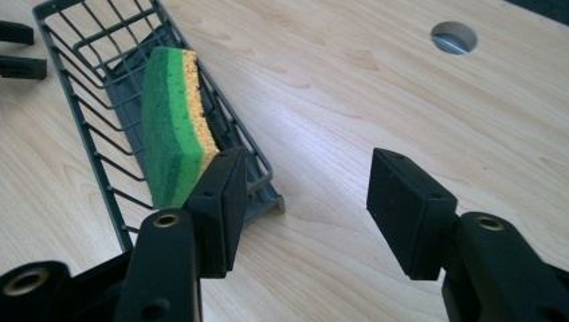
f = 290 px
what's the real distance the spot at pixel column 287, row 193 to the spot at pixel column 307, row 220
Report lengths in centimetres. It comes to 3.0 cm.
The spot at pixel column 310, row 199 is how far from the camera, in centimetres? Its depth is about 26.3 cm.
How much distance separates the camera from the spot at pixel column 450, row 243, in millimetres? I'd say 73 mm.
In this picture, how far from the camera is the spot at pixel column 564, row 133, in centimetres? It's about 27.4 cm away.
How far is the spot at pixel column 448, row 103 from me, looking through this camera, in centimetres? Estimated at 29.4 cm.
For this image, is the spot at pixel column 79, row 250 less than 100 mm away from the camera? No.
